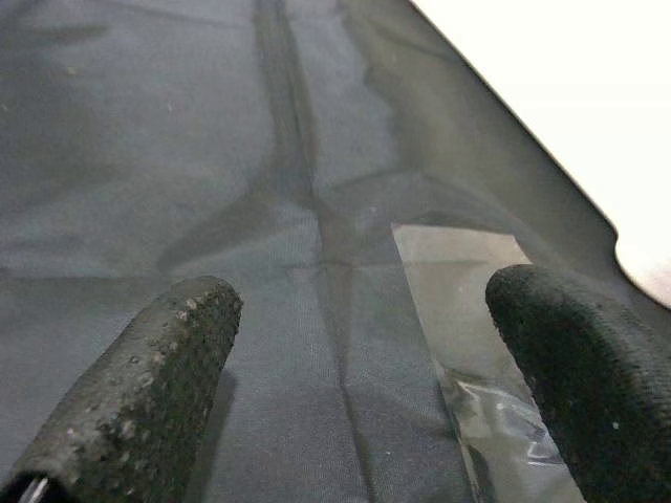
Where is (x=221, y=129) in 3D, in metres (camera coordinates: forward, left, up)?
(0.209, 0.058, 0.060)

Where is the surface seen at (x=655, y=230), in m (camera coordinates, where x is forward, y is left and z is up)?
(0.213, -0.159, 0.010)

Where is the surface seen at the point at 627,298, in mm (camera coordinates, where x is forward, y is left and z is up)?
(196, -134, -22)

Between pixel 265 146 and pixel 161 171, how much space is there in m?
0.05

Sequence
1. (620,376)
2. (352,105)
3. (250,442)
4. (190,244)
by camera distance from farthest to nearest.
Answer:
1. (352,105)
2. (190,244)
3. (250,442)
4. (620,376)

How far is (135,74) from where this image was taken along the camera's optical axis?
21.9 cm

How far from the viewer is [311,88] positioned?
0.817 feet

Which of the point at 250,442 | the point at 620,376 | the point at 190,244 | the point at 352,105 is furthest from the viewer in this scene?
the point at 352,105

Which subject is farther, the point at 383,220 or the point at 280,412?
the point at 383,220

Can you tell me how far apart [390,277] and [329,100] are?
124mm

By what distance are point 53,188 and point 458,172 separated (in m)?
0.19

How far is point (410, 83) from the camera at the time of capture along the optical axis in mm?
288

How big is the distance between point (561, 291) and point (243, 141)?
0.17 meters

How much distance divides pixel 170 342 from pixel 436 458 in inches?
3.72

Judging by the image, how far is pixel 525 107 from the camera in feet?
0.96

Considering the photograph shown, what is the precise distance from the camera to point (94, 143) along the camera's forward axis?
0.592 ft

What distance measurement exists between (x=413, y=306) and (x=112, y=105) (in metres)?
0.17

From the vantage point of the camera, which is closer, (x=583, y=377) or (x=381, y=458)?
(x=583, y=377)

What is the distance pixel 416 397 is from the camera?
0.14 m

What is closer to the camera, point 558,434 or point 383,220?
point 558,434

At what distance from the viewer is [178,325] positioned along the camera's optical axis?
0.07 meters

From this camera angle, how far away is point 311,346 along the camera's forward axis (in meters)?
0.14

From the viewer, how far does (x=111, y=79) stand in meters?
0.21
